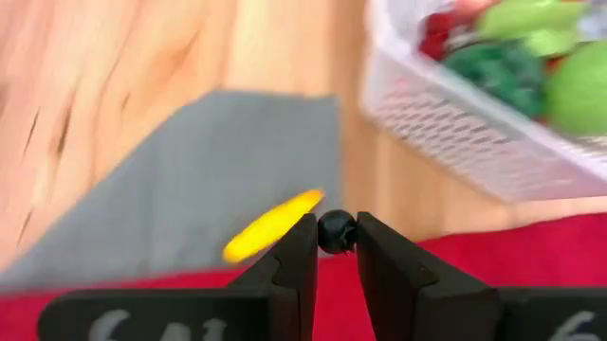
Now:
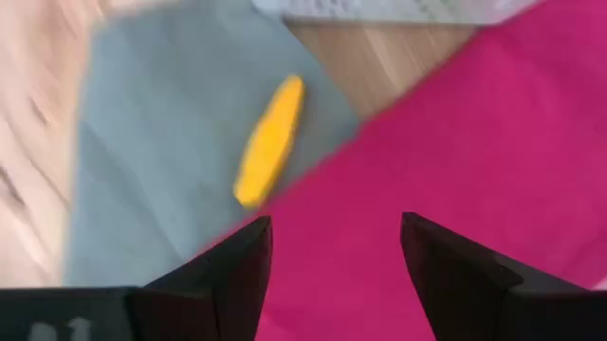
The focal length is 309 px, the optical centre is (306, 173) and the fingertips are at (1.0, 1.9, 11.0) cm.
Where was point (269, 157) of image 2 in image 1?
[273, 232]
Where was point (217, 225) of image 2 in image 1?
[195, 264]
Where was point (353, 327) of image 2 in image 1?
out of view
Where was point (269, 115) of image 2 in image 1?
[286, 207]
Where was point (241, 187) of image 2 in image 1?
[234, 245]
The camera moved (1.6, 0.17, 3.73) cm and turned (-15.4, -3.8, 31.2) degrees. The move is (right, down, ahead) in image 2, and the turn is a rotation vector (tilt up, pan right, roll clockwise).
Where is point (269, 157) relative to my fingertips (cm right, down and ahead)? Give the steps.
Same point in image 1: (273, 232)
Lens distortion: small
Without the rotation = (273, 232) rotated by (15.4, 3.8, -31.2) degrees = (306, 155)
Shift in x = 306 - 269 = 37 px
Pixels from centre = 306 - 306 = 0 px
Depth = (focal length * move right - pixels from centre * move ahead) / shift = (309 * 1.6 - 0 * 3.73) / 37 = (494.4 - 0) / 37 = 494.4 / 37 = 13.4 cm
Right of the camera = (x - centre x) * depth / focal length = (269 - 306) * 13.4 / 309 = -1.6 cm
Down from the camera = (y - centre y) * depth / focal length = (157 - 173) * 13.4 / 309 = -0.7 cm
Offset = (right, down, depth) - fingertips = (-1.6, -0.7, 13.4) - (1.0, 1.9, 11.0) = (-2.6, -2.6, 2.4) cm
Would closing now pinch that exact spot? no
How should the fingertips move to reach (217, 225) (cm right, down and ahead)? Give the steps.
Same point in image 1: (195, 264)
Lens distortion: small
Without the rotation = (195, 264) rotated by (15.4, 3.8, -31.2) degrees = (260, 217)
Shift in x = 260 - 217 = 43 px
Pixels from centre = 260 - 306 = -46 px
Depth = (focal length * move right - pixels from centre * move ahead) / shift = (309 * 1.6 - (-46) * 3.73) / 43 = (494.4 - (-171.58)) / 43 = 665.98 / 43 = 15.5 cm
Right of the camera = (x - centre x) * depth / focal length = (217 - 306) * 15.5 / 309 = -4.5 cm
Down from the camera = (y - centre y) * depth / focal length = (225 - 173) * 15.5 / 309 = 2.6 cm
Offset = (right, down, depth) - fingertips = (-4.5, 2.6, 15.5) - (1.0, 1.9, 11.0) = (-5.5, 0.7, 4.5) cm
Would closing now pinch that exact spot? no
